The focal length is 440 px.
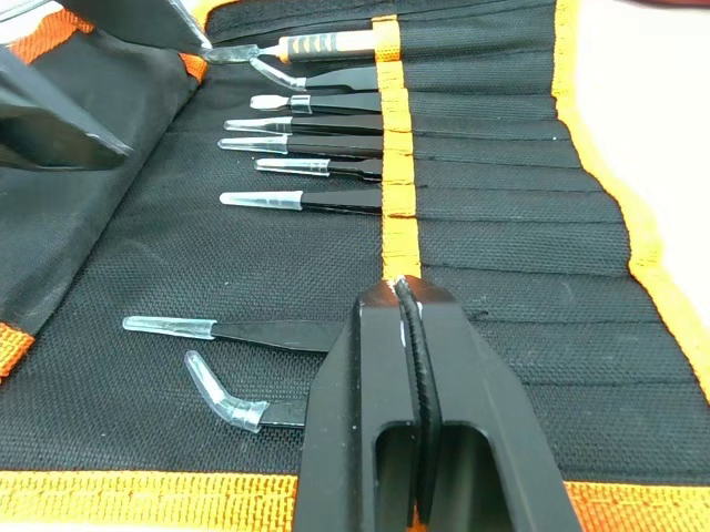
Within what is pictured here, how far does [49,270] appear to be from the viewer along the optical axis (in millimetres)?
116

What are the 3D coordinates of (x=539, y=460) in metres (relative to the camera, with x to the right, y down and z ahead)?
(0.024, 0.025, 0.055)

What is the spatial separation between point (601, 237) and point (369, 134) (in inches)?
3.30

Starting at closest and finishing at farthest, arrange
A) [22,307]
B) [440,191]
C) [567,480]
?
[567,480], [22,307], [440,191]

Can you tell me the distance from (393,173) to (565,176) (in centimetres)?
5.3

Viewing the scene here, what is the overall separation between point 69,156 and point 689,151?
18.8 cm

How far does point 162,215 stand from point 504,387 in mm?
113

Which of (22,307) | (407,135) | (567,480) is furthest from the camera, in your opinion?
(407,135)

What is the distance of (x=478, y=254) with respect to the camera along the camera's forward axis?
11.7 cm

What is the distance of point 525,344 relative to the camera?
0.101m

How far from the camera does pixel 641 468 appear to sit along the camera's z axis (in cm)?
8.4

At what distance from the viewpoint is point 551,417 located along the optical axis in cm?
9.0

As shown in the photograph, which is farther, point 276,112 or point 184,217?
point 276,112

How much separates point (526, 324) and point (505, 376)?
4.3 centimetres

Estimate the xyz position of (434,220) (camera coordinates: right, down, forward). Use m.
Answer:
(0.023, -0.012, 0.125)

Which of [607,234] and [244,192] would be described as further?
[244,192]

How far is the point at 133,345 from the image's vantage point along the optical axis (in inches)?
4.19

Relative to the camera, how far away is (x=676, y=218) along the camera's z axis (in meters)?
0.123

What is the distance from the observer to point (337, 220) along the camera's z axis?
0.132 metres

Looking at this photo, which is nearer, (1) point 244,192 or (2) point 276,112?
(1) point 244,192

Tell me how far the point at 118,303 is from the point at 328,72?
12.1cm

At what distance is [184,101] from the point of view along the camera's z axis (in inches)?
7.02

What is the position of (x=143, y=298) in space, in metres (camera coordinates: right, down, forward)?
(-0.054, 0.010, 0.114)
